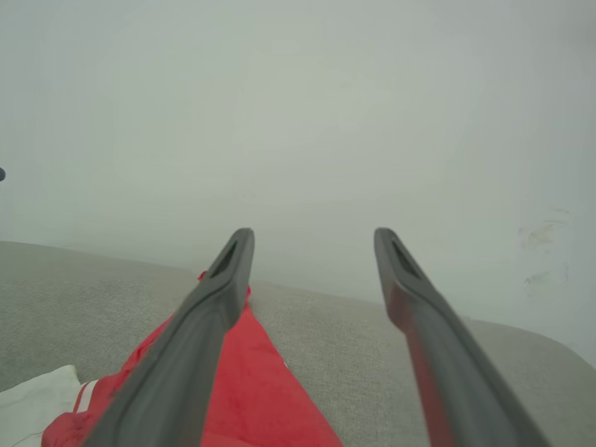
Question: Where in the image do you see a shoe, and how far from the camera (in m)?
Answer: I'd need a view that shows the shoe, and this one doesn't.

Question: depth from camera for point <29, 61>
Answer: Approx. 0.672 m.

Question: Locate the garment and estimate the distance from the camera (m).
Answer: <261, 385>, 0.286 m

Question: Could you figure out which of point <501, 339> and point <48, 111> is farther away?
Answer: Point <48, 111>.

